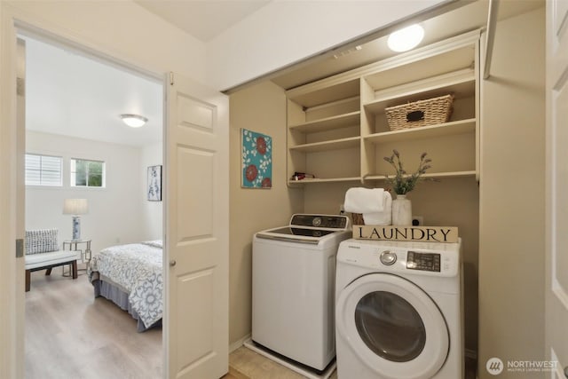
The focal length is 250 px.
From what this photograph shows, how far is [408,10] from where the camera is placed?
3.38ft

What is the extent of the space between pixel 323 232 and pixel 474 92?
1.59m

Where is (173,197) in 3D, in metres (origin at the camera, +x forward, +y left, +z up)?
(1.48, 0.66, -0.05)

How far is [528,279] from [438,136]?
115cm

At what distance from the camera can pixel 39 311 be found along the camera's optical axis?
287 cm

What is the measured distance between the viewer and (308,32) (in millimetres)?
1306

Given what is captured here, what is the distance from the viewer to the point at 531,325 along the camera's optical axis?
4.75ft

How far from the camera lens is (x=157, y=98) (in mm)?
3033

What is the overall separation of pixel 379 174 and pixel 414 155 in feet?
1.10

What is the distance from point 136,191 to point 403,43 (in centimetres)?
608

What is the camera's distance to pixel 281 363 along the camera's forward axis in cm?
191

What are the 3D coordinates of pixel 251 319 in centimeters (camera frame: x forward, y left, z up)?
(223, 29, -117)

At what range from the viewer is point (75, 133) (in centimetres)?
464

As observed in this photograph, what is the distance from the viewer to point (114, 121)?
3.92m

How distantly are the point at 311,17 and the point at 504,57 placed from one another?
1.28 metres

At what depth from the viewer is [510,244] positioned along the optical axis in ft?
4.96

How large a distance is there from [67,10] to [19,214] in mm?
972

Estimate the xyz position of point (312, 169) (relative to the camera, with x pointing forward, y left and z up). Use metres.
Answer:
(2.83, -0.33, 0.23)

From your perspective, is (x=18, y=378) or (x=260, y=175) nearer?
(x=18, y=378)

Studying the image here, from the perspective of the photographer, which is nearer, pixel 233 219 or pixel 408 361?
pixel 408 361

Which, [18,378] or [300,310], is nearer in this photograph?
[18,378]

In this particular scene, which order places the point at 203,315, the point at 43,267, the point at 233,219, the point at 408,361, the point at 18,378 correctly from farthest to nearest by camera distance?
the point at 43,267
the point at 233,219
the point at 203,315
the point at 408,361
the point at 18,378

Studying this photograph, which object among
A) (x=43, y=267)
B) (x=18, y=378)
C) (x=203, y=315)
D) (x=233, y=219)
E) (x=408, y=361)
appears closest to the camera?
(x=18, y=378)
